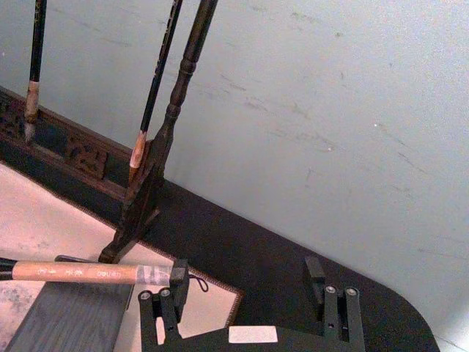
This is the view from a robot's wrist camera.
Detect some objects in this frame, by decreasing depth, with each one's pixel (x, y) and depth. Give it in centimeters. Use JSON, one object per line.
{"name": "dark wooden brush stand", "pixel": [97, 161], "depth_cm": 30.0}
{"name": "beige felt mat", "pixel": [36, 224], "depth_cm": 30.0}
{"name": "wooden handle brush", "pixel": [31, 112], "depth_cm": 28.5}
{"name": "wooden handle brush", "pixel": [135, 158], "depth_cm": 27.0}
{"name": "wooden handle brush", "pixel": [75, 273], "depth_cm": 19.8}

